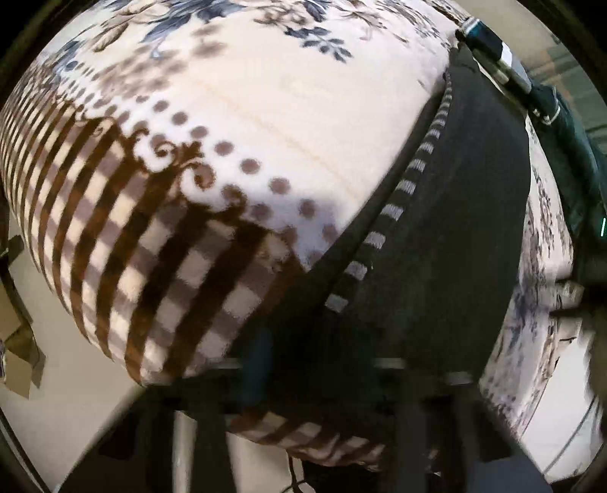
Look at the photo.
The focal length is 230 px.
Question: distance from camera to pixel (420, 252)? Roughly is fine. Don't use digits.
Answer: thirteen centimetres

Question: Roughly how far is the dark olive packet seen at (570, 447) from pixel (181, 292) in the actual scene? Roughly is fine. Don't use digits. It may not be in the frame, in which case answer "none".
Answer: none

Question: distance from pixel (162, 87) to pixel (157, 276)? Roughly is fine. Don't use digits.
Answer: twelve centimetres

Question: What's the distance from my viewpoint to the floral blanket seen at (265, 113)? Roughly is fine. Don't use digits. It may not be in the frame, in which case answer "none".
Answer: twelve centimetres

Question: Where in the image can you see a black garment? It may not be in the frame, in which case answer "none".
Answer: (436, 242)

